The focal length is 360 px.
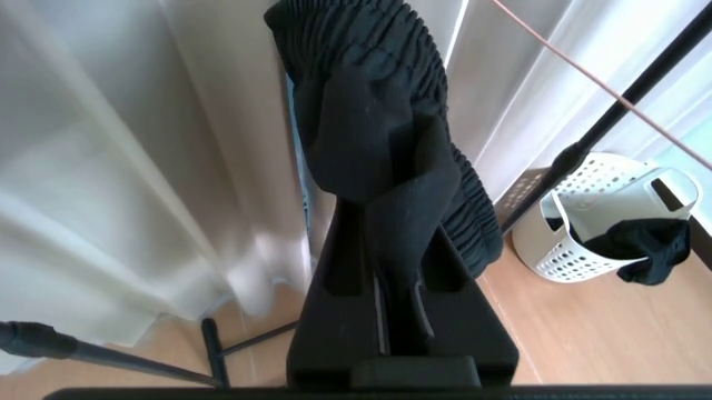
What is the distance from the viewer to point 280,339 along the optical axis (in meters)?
1.222

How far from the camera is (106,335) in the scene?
3.484 ft

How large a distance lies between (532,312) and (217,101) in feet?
4.034

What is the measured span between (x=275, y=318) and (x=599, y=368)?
1.087 metres

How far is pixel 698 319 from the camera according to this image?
1274mm

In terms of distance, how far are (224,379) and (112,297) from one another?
427 millimetres

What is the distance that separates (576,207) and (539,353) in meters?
0.608

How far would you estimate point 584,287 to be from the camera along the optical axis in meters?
1.325

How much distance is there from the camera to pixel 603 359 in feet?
3.896

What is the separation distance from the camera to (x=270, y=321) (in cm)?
125.0

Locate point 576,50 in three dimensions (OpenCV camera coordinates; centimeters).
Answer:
(43.5, -29.3, 69.5)

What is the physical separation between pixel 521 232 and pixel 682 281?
2.198ft

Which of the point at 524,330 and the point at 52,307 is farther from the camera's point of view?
the point at 524,330

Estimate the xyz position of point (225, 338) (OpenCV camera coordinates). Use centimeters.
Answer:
(-42.8, 46.3, 121.4)

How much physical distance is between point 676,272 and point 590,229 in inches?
13.96

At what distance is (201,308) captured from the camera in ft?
3.872

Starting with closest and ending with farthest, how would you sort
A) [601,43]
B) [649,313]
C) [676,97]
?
[601,43], [676,97], [649,313]

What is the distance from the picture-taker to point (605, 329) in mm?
1243

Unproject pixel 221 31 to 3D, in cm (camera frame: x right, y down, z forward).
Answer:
(-16.6, -21.6, 45.7)

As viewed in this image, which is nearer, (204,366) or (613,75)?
(613,75)

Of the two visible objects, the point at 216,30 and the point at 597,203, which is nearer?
the point at 216,30

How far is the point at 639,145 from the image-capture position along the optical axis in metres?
1.276

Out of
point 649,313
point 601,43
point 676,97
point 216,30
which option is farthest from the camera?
point 649,313
